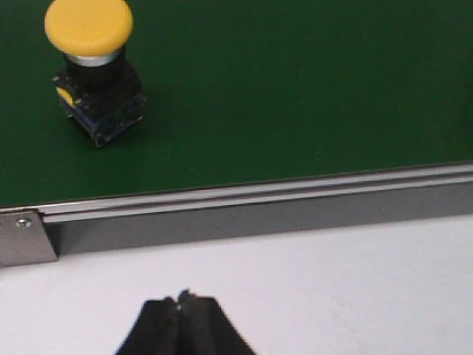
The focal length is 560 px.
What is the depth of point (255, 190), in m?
0.303
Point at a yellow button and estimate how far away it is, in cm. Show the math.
Location: (87, 20)
Endpoints: (45, 22), (132, 22)
Span in the image = 132 - 45 = 87 px
Actual span ~ 3.8 cm
Depth = focal length * actual span / span in the image = 560 * 3.8 / 87 = 24.5 cm
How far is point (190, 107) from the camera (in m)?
0.321
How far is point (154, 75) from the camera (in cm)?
33.0
